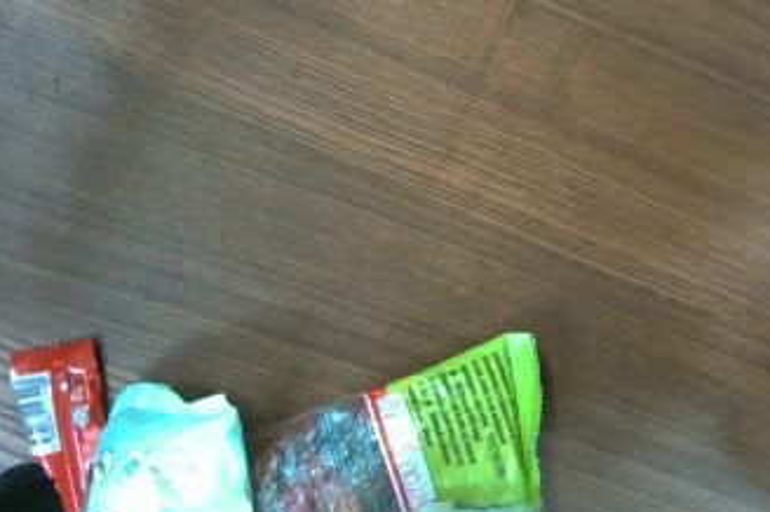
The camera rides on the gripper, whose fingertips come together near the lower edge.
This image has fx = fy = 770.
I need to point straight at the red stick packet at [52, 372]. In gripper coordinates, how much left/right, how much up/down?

left 6.4in; down 4.5in

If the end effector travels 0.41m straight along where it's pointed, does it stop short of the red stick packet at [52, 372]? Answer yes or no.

no

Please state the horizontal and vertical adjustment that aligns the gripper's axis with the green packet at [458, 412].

right 0.2in; down 5.2in

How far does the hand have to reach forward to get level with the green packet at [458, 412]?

about 7.1in

